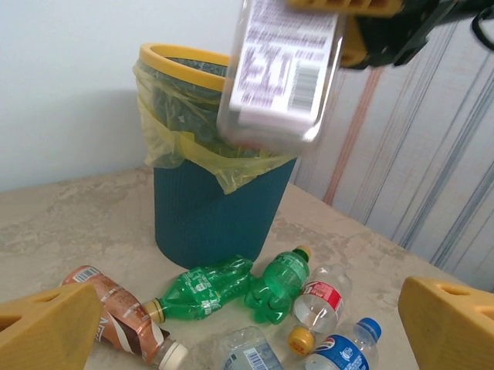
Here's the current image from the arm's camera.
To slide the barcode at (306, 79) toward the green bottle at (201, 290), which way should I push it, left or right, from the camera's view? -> left
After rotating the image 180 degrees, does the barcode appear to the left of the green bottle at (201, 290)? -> yes
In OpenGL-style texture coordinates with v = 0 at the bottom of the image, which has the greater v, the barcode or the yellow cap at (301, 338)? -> the barcode
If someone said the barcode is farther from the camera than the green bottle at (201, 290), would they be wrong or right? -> wrong
